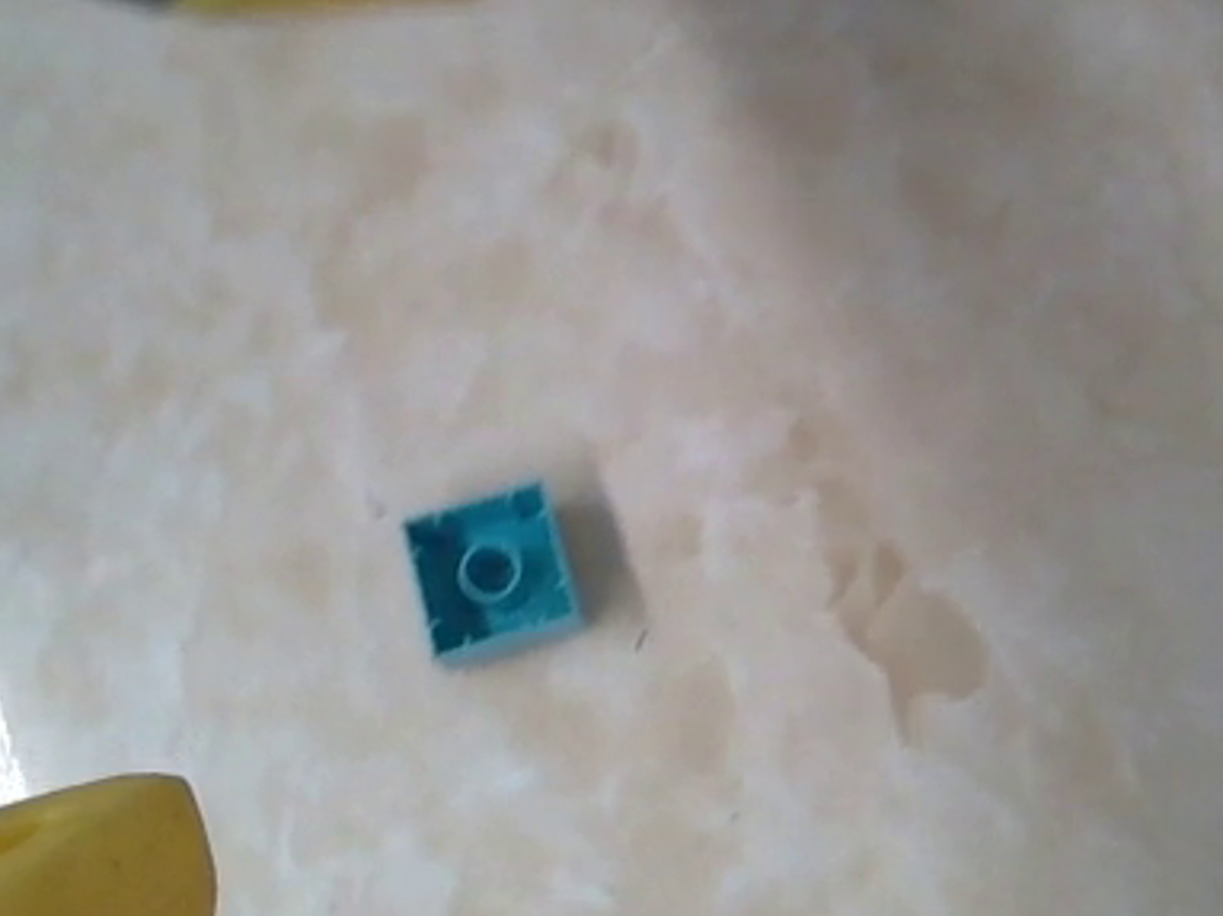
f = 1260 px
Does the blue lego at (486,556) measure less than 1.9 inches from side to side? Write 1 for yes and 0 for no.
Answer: 1
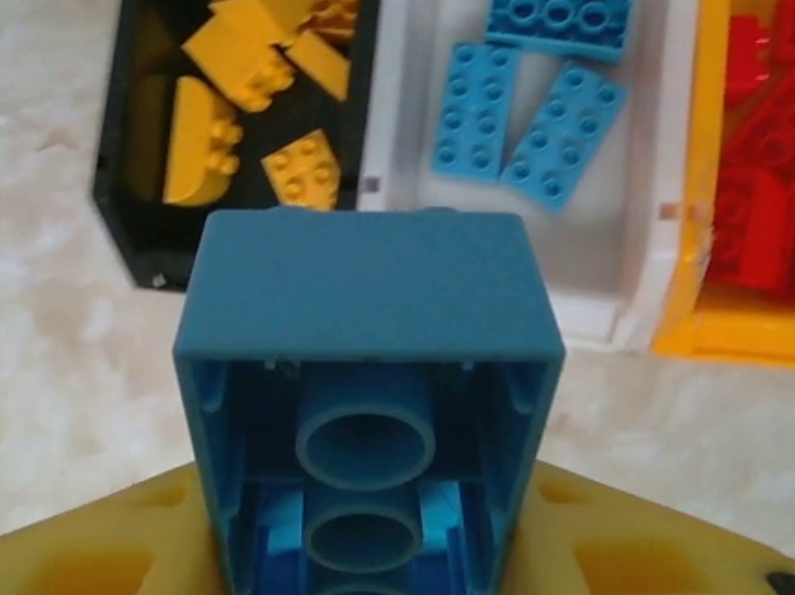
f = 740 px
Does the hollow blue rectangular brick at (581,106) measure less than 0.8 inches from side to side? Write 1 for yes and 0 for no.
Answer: 0
